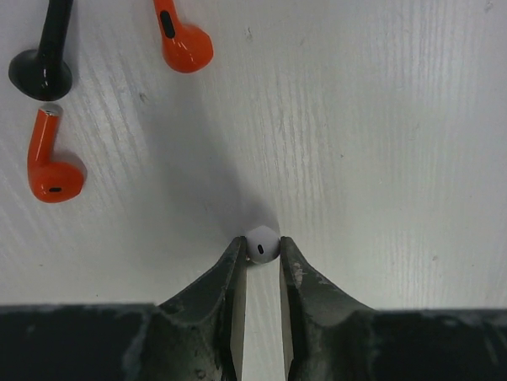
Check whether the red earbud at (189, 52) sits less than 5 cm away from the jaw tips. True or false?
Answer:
false
